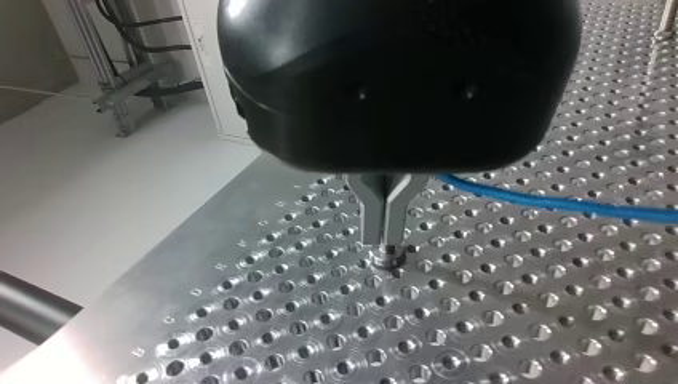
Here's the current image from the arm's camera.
Between the spot at pixel 85,279 and the spot at pixel 373,312, which is at greater depth? Tell me briefly.
Answer: Farther: the spot at pixel 85,279
depth of the spot at pixel 125,197
Tell me briefly.
Answer: Roughly 1.64 metres.
Identify the one closer to the camera: the spot at pixel 91,356 or the spot at pixel 151,216. Answer in a sentence.
Answer: The spot at pixel 91,356 is closest.
